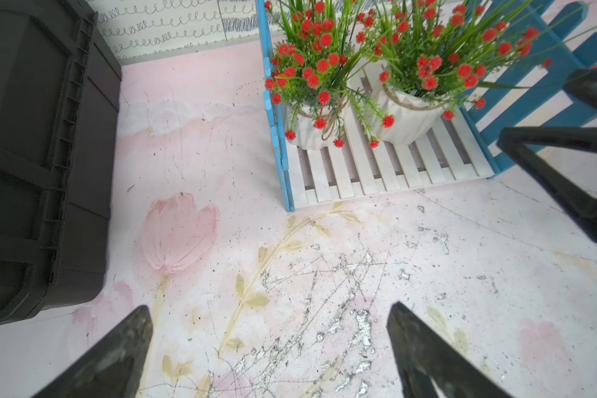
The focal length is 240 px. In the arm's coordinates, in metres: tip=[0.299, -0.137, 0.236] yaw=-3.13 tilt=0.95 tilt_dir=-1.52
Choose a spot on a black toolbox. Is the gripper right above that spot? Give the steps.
Black toolbox: pixel (23, 135)
Going straight down, the gripper lands at: (281, 316)
Gap right in the picture ≈ -0.249 m
Gap up in the picture ≈ 0.151 m
Picture right, in the arm's axes = (cos(yaw), sin(yaw)) = (cos(-3.13), sin(-3.13)) = (-1.000, -0.012)
Picture up, in the arm's axes = (-sin(yaw), cos(yaw)) = (0.012, -1.000)
Move = gap right × picture right + gap up × picture up = -0.249 × (-1.000, -0.012) + 0.151 × (0.012, -1.000) = (0.251, -0.148) m
Goal = tip + move = (0.299, -0.137) + (0.251, -0.148) = (0.550, -0.285) m
Length of the move = √(0.251² + (-0.148)²) = 0.291 m
Lined up (within 0.02 m)? 0.291 ≥ 0.02, so no
